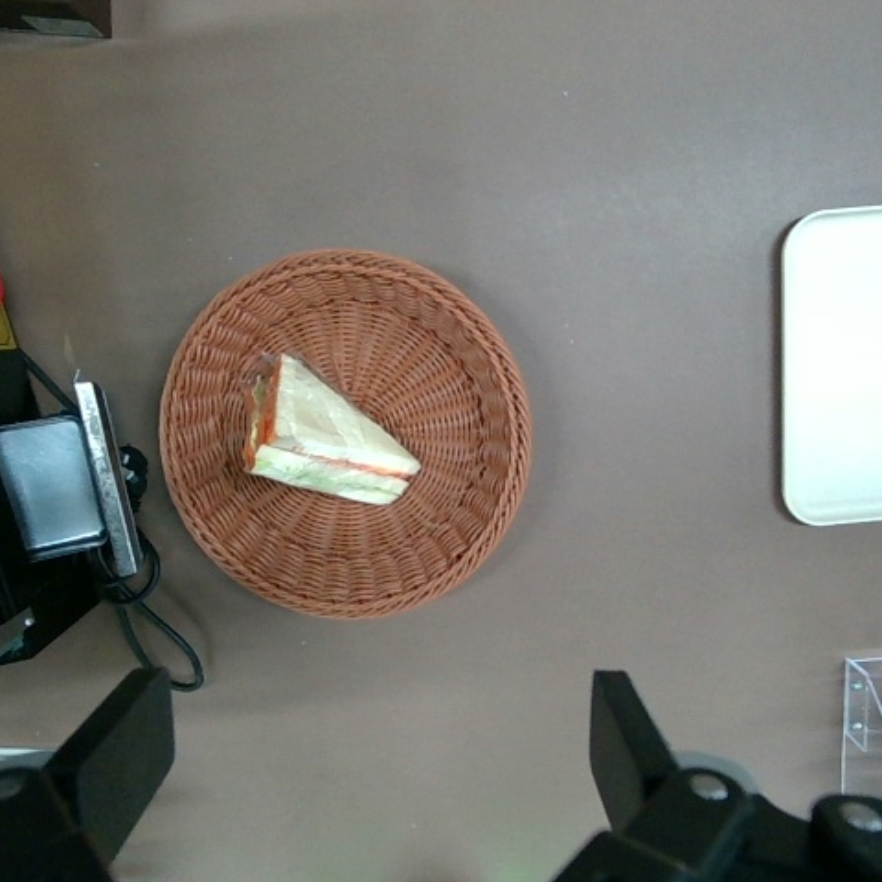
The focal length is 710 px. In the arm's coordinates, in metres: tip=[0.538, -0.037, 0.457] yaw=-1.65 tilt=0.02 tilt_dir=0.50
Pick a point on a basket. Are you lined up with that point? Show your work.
Basket: at (463, 533)
Spot straight below the gripper: (429, 436)
Gap right in the image ~ 0.028 m
Gap up in the image ~ -0.078 m
Image right, in the arm's axes = (cos(yaw), sin(yaw)) = (cos(-1.65), sin(-1.65)) = (-0.079, -0.997)
Image up, in the arm's axes = (-sin(yaw), cos(yaw)) = (0.997, -0.079)
Move = gap right * image right + gap up * image up = 0.028 * (-0.079, -0.997) + (-0.078) * (0.997, -0.079) = (-0.080, -0.022) m
New position = tip + move = (0.538, -0.037) + (-0.080, -0.022) = (0.458, -0.059) m
Distance to move = sqrt((-0.080)**2 + (-0.022)**2) = 0.083 m
Lined up (within 0.02 m)? 0.083 >= 0.02, so no
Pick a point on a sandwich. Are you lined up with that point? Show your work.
Sandwich: at (324, 436)
Spot straight below the gripper: (429, 436)
Gap right in the image ~ -0.072 m
Gap up in the image ~ 0.012 m
Image right, in the arm's axes = (cos(yaw), sin(yaw)) = (cos(-1.65), sin(-1.65)) = (-0.079, -0.997)
Image up, in the arm's axes = (-sin(yaw), cos(yaw)) = (0.997, -0.079)
Move = gap right * image right + gap up * image up = -0.072 * (-0.079, -0.997) + 0.012 * (0.997, -0.079) = (0.018, 0.071) m
New position = tip + move = (0.538, -0.037) + (0.018, 0.071) = (0.556, 0.034) m
Distance to move = sqrt(0.018**2 + 0.071**2) = 0.073 m
Lined up (within 0.02 m)? 0.073 >= 0.02, so no
